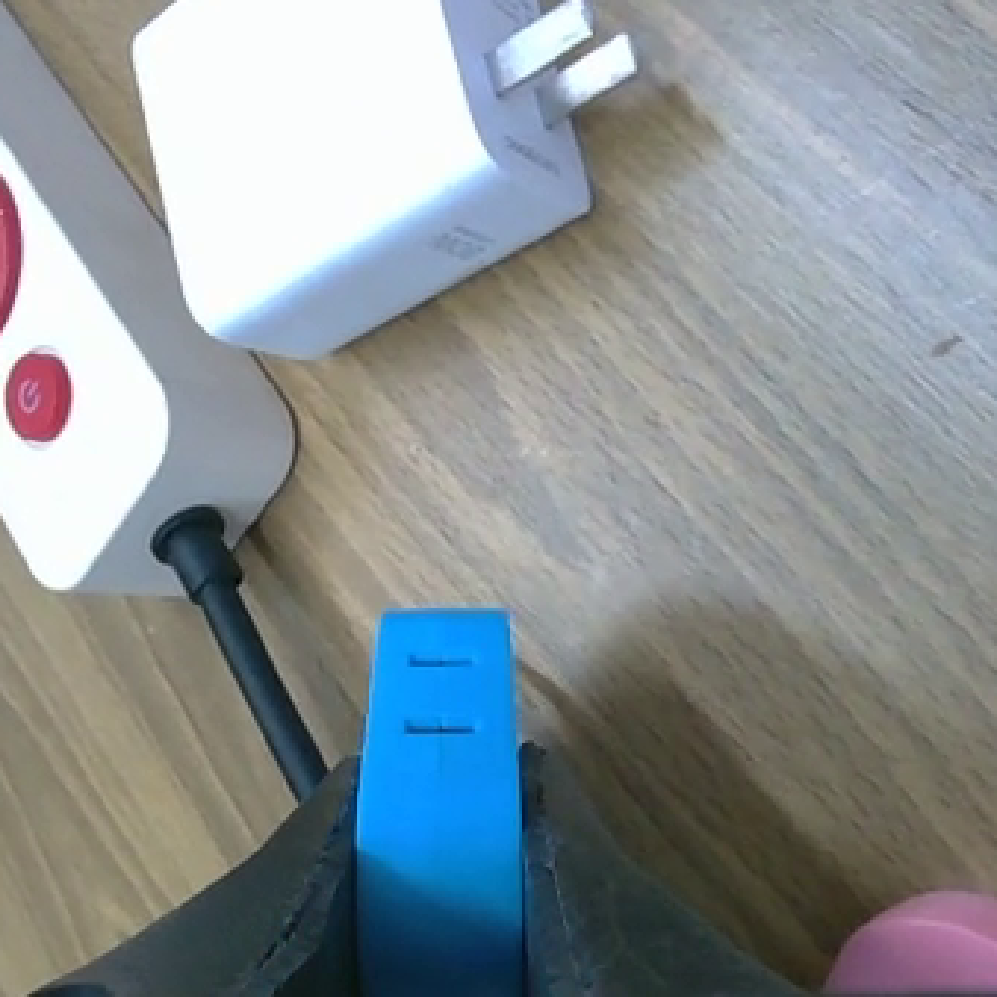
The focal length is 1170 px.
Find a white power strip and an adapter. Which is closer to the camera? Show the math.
White power strip: pixel (10, 249), depth ≈ 20.2 cm
Adapter: pixel (358, 89), depth ≈ 15.6 cm
Depths: 15.6 < 20.2
Closer: adapter
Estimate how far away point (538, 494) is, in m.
0.178
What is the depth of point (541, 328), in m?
0.177
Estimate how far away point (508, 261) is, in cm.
18.0
